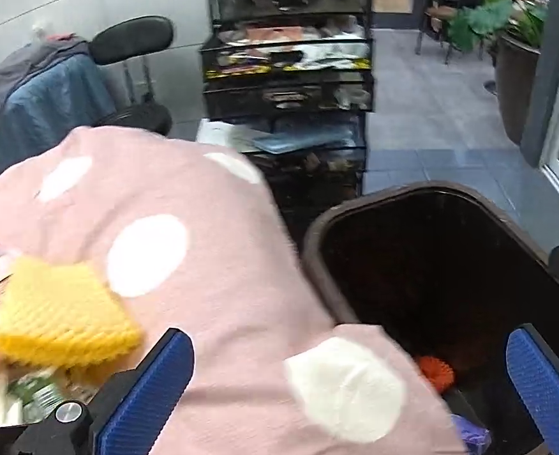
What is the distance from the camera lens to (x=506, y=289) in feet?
1.21

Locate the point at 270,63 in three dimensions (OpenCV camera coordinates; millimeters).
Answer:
(-24, -298, 677)

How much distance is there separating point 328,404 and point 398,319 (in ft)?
1.22

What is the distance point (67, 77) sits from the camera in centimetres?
99.4

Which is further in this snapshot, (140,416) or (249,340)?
(249,340)

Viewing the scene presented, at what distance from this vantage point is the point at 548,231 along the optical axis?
1177mm

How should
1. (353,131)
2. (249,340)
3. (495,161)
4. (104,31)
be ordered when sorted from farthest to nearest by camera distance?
(495,161), (104,31), (353,131), (249,340)

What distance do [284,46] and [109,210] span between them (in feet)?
1.60

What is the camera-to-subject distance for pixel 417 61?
2.96 m

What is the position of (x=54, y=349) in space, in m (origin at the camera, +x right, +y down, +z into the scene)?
(-0.129, 0.066, 0.186)

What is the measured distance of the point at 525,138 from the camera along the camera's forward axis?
4.928ft

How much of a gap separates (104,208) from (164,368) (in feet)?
0.85

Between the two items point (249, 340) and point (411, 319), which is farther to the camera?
point (411, 319)

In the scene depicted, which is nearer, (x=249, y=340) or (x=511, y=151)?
(x=249, y=340)

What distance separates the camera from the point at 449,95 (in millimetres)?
2392

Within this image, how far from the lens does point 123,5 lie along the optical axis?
1.15 m

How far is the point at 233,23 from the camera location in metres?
0.75

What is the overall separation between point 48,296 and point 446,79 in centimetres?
302.3

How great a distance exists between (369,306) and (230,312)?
298 millimetres

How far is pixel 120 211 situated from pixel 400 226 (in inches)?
11.53

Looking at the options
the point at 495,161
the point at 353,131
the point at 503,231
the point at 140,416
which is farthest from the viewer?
the point at 495,161

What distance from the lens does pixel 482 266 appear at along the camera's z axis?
0.40 m

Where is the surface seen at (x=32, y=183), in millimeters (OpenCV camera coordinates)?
(-288, -47, 385)
